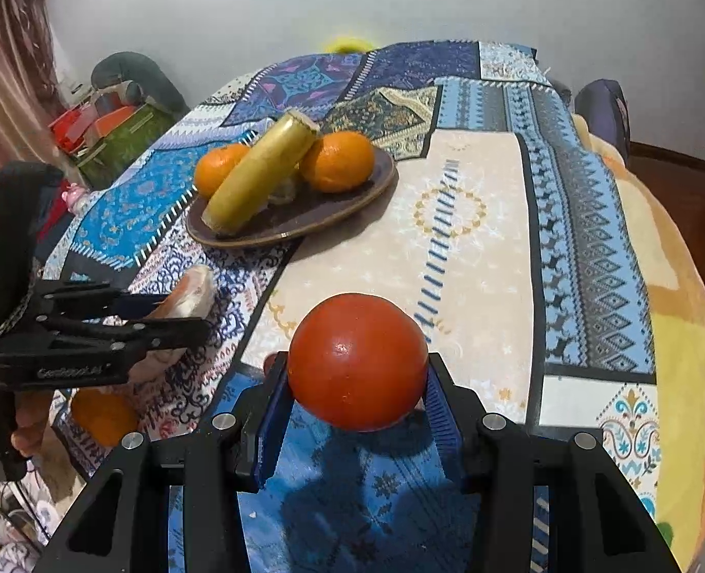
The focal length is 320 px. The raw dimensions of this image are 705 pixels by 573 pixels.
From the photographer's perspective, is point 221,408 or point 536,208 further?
point 536,208

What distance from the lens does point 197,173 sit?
264mm

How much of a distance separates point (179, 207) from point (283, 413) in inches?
12.05

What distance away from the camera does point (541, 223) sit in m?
0.19

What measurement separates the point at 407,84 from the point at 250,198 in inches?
12.43

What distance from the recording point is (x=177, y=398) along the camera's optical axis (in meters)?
0.17

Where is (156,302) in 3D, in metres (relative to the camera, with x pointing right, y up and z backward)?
(-0.140, -0.012, -0.196)

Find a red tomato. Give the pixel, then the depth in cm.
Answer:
(358, 360), 9.4 cm

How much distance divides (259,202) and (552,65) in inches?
55.26

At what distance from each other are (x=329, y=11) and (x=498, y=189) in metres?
1.25

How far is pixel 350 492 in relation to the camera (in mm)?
131

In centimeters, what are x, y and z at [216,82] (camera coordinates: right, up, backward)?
(-66.5, 99.5, -121.4)

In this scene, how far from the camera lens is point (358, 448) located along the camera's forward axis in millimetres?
145

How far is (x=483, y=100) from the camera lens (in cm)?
33.5

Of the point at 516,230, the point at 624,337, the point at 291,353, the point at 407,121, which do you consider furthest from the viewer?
the point at 407,121

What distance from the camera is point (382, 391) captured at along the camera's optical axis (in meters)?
0.09

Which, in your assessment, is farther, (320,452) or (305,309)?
(305,309)

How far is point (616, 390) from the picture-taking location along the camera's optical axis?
0.12m
